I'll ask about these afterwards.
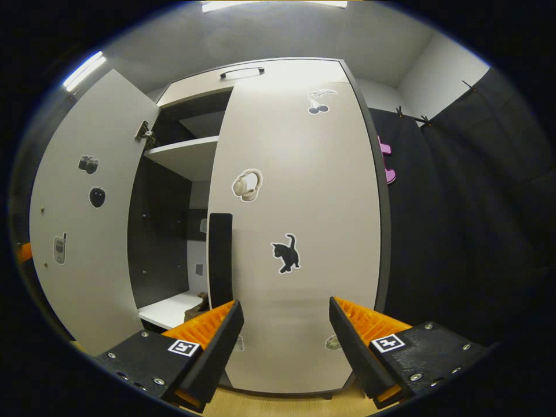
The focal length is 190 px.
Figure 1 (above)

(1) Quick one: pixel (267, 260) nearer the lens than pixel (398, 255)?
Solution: yes
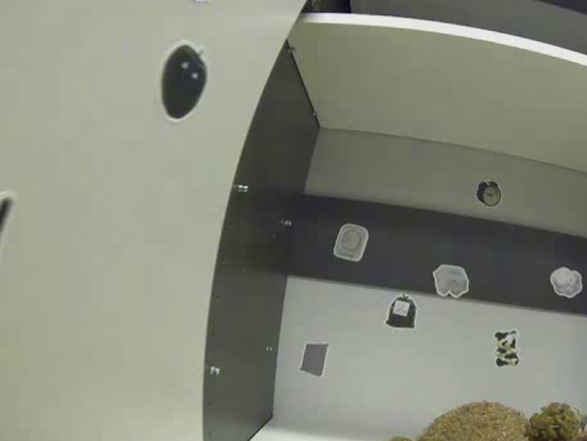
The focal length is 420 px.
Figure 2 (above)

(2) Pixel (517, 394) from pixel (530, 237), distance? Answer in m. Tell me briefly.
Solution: Just about 0.253 meters.
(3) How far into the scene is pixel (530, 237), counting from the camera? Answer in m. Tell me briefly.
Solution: Around 0.494 meters.
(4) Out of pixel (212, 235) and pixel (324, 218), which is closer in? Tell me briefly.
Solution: It's pixel (212, 235).
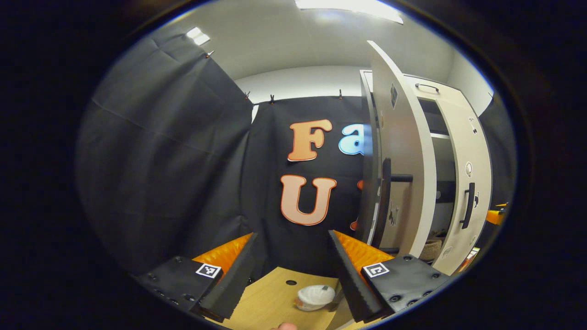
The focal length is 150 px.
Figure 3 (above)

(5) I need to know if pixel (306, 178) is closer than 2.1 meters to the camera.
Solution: yes
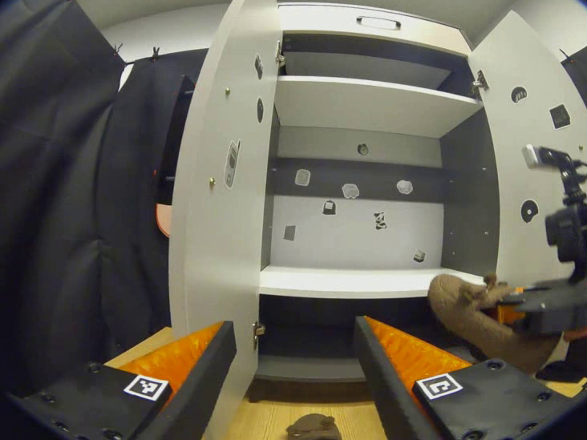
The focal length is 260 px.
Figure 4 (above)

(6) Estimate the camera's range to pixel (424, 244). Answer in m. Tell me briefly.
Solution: About 0.706 meters from the camera.
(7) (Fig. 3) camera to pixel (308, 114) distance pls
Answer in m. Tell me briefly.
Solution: The camera is 1.066 meters from pixel (308, 114).
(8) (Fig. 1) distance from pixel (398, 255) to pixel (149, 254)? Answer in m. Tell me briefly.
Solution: They're about 0.956 meters apart.
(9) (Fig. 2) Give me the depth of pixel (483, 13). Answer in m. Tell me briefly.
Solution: Estimated at 0.468 meters.
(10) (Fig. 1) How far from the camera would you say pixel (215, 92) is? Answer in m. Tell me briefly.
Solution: Looks like 0.391 meters.
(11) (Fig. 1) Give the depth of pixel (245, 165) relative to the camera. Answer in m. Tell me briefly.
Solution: Somewhere near 0.304 meters.
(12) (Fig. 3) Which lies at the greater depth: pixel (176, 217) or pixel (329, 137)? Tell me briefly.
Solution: Farther: pixel (329, 137)
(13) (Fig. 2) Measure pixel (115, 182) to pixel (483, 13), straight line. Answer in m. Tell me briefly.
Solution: Around 0.534 meters, point to point.
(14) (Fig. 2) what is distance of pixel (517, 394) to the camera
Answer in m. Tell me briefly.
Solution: Depth: 0.449 meters.
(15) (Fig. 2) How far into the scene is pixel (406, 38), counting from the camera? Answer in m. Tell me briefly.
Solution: It's roughly 0.354 meters from the lens.
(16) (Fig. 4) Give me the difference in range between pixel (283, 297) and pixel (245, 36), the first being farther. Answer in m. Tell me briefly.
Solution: 0.435 meters farther.
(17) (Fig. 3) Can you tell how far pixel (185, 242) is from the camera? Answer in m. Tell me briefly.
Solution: Estimated at 0.472 meters.
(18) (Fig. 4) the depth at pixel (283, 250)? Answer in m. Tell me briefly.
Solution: 0.741 meters from the camera.
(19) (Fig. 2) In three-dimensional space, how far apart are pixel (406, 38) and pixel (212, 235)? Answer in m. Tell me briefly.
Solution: Roughly 0.268 meters in a straight line.
